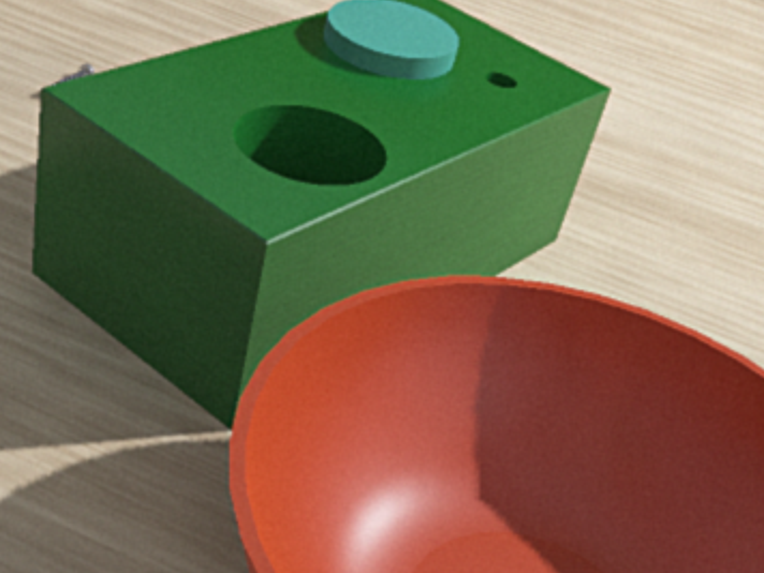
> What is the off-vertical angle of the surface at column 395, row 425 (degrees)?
43
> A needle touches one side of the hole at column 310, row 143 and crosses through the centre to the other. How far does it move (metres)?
0.04
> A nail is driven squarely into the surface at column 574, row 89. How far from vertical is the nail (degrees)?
1
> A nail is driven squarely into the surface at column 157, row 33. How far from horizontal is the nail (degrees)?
90
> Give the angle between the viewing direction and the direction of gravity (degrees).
56
